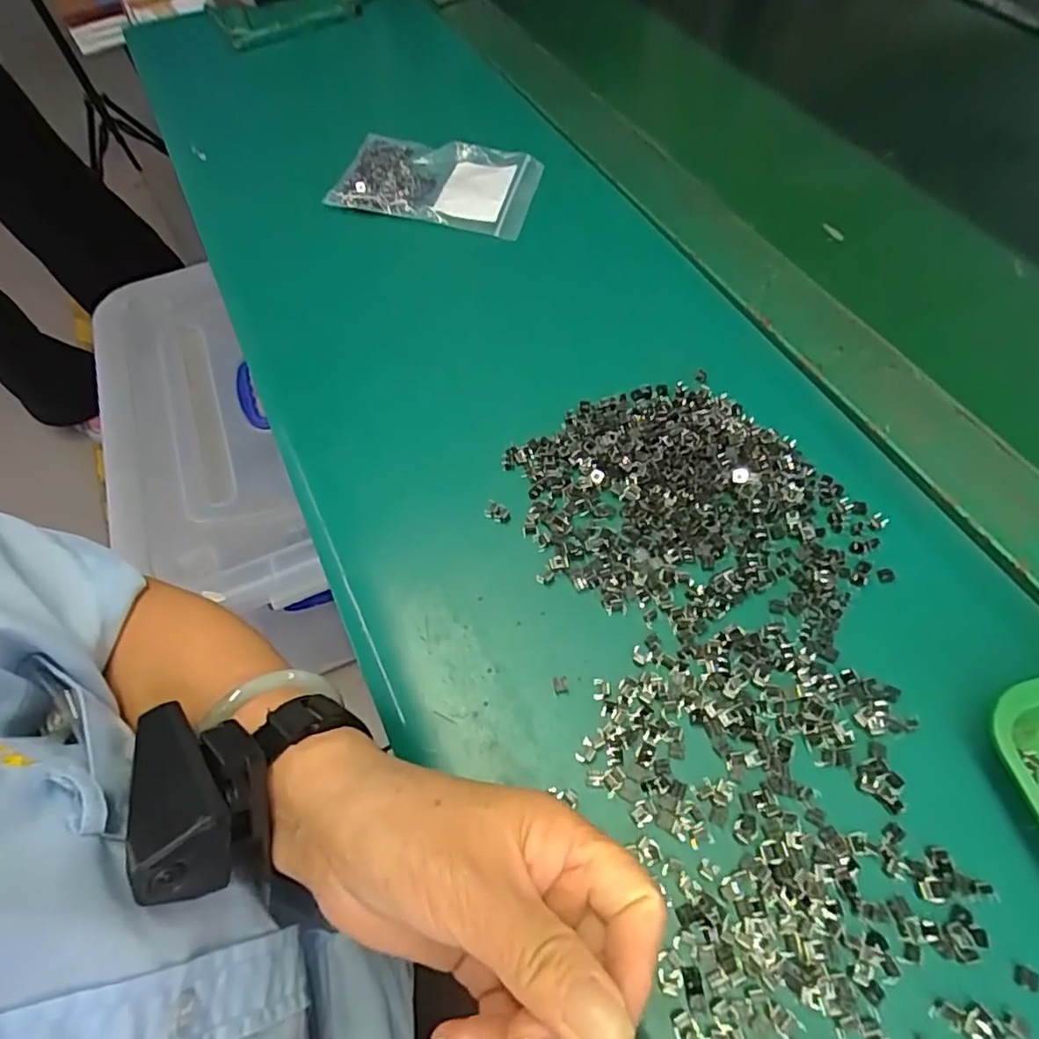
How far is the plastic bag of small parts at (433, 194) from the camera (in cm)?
48.8
